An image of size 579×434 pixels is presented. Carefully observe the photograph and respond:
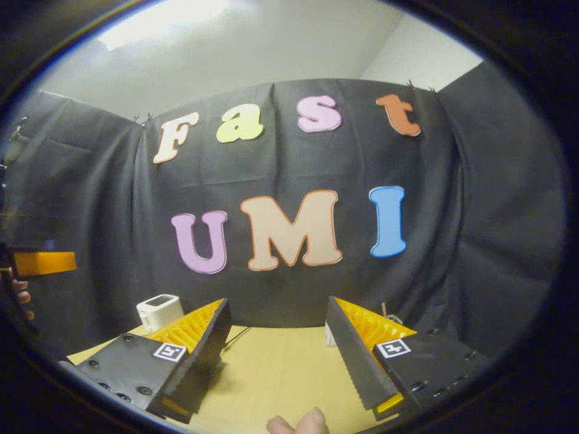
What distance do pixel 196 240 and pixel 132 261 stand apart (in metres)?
0.37

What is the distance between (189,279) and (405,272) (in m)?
0.90

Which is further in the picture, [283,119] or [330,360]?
[283,119]

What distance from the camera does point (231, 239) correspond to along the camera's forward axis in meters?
0.71

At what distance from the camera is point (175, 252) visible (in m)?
0.68

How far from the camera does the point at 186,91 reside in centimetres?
68.7

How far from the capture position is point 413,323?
25.79 inches

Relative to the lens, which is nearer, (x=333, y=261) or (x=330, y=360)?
(x=330, y=360)

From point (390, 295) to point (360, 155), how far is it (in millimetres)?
658

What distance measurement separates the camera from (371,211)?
27.15 inches

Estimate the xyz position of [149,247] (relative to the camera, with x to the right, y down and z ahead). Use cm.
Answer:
(-60.4, 14.7, 66.6)

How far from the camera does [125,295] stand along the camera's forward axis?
61.2 centimetres

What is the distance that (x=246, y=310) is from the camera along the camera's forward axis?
0.71 metres

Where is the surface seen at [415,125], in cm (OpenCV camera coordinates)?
(57.4, -46.8, 64.3)

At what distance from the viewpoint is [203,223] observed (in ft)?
2.31

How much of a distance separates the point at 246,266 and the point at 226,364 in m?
0.44

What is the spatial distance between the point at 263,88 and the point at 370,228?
83.5 centimetres

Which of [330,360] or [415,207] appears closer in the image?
[330,360]

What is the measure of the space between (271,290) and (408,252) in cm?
58.3

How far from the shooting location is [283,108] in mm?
703

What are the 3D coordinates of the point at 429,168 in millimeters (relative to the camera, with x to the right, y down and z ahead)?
(615, -242, 657)
